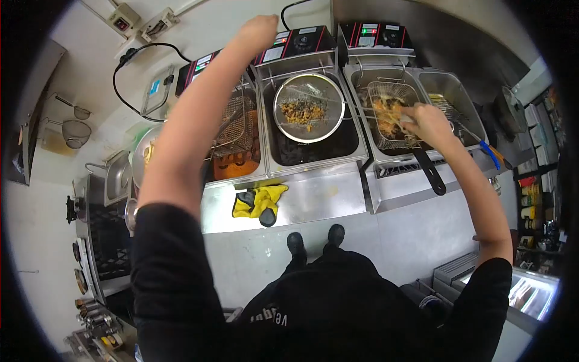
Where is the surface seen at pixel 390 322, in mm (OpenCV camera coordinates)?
(714, 937, 906)

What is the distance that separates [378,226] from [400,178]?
0.592 metres

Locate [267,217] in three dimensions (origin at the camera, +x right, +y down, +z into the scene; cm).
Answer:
(-7.2, 9.4, 61.6)

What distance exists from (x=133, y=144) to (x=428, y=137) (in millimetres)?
1461

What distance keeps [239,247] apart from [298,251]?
0.514 meters

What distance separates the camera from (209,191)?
672mm

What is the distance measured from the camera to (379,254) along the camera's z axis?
50.28 inches

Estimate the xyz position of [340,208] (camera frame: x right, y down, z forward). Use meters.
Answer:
(0.182, 0.067, 0.636)

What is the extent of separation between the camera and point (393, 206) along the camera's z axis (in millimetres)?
613

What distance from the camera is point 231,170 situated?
0.634m

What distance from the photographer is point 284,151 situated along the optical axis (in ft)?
1.863

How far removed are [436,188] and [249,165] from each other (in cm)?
55.7

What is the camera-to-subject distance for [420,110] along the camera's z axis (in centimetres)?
25.5

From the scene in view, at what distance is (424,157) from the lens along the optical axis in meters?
0.370

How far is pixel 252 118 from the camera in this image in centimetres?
53.8

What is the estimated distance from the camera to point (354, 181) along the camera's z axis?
60.5 cm
